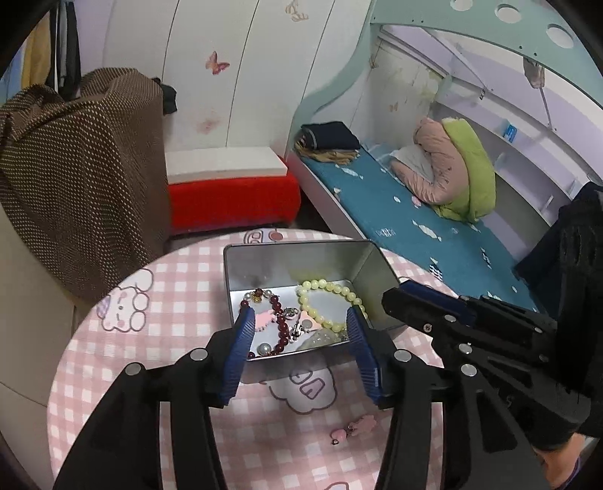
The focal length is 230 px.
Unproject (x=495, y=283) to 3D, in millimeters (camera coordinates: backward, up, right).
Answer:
(-867, -153, 964)

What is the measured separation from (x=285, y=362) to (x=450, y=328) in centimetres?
10.2

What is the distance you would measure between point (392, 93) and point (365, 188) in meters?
0.90

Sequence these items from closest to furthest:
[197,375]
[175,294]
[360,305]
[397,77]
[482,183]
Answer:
[197,375], [175,294], [360,305], [482,183], [397,77]

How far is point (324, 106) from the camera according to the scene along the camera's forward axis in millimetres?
1245

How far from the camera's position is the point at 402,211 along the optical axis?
3.487ft

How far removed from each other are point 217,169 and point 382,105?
1225 millimetres

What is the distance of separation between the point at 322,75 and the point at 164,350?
1.48 m

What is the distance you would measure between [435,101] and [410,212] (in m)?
1.26

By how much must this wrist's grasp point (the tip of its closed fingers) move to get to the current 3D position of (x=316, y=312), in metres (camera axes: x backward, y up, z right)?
(-0.095, -0.024, 0.014)

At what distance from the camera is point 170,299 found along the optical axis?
20.3 cm

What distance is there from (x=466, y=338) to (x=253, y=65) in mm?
1364

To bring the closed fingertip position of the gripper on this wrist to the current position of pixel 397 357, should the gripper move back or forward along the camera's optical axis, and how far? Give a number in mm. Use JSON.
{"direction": "back", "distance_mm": 60}

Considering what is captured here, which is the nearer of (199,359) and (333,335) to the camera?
(199,359)

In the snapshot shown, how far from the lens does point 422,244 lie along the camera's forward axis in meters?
0.91

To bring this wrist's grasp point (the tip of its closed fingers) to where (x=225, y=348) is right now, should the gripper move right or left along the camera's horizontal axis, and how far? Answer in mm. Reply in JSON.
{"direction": "left", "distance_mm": 30}

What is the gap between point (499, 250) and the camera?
113.2 cm

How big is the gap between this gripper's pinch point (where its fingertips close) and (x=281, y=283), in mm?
109

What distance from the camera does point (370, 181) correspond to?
1.21 m

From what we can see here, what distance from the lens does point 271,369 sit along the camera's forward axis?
0.482ft

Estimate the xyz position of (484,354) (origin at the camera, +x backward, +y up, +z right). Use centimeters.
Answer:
(-7.3, -4.5, 8.1)

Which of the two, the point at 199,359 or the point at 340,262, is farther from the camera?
the point at 340,262

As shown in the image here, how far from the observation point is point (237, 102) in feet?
3.45

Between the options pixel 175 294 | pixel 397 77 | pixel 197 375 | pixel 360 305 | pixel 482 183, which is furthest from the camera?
pixel 397 77

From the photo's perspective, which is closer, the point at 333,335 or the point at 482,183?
the point at 333,335

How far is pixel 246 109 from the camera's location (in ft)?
3.62

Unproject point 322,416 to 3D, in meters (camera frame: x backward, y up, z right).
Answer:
(-0.161, -0.138, 0.016)
